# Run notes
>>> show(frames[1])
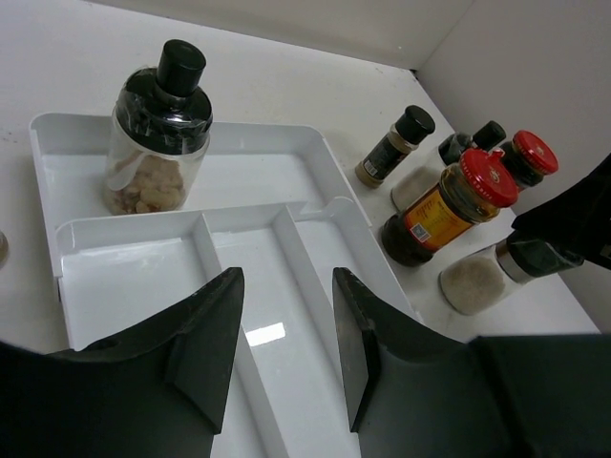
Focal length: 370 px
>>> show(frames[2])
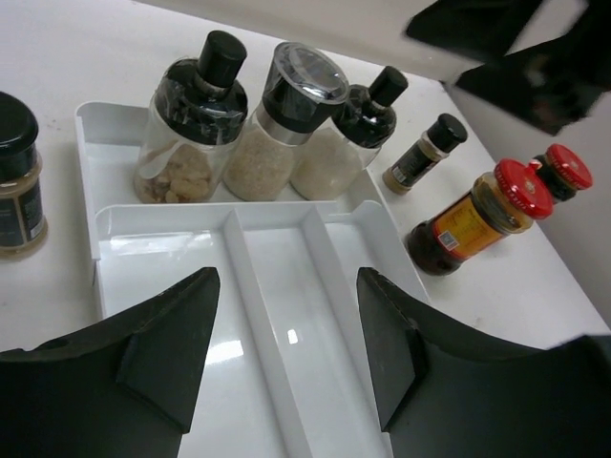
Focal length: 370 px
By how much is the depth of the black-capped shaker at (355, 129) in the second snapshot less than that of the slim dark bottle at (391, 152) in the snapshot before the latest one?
4.8 inches

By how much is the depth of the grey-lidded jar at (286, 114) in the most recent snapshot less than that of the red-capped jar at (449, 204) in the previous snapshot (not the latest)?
3.4 inches

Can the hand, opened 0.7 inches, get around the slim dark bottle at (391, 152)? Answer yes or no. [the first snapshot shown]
No

